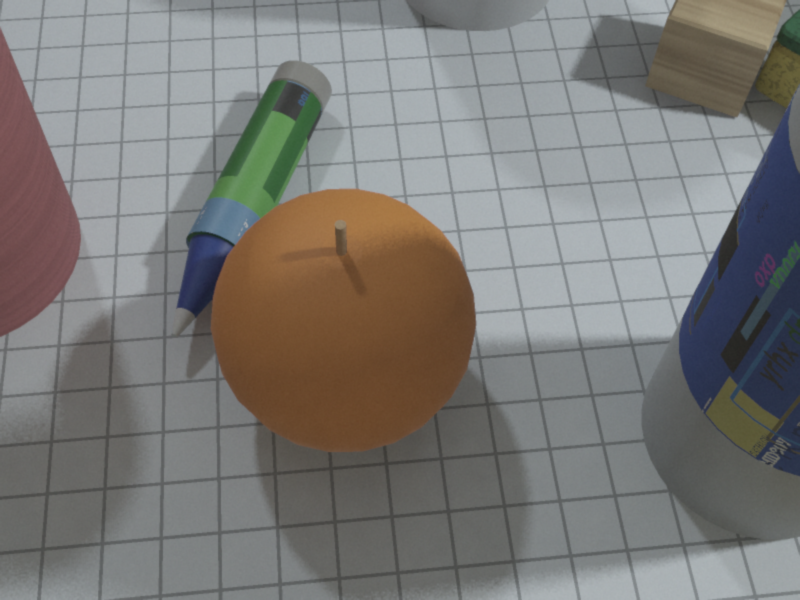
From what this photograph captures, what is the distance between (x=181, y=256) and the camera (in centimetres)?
30.1

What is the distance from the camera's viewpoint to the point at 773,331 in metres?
0.197

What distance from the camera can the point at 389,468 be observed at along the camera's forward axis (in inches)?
10.52

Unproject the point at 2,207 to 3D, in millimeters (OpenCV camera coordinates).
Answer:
(-98, -23, 253)

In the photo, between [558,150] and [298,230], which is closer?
[298,230]

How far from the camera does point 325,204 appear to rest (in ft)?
0.789

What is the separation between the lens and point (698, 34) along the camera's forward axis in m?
0.314

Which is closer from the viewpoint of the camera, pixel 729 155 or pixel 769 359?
pixel 769 359

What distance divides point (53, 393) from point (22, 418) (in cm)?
1.0

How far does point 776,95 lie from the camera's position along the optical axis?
1.096 ft

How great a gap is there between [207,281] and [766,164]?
152 mm

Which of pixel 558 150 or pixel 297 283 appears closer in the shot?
pixel 297 283

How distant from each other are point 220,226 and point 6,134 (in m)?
0.062

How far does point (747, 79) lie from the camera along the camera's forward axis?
1.048 ft

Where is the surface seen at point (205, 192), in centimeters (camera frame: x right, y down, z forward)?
(-6.0, -3.3, 31.3)

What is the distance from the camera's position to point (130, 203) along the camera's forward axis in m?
0.310

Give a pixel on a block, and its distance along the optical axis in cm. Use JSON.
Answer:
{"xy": [714, 50], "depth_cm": 31.6}
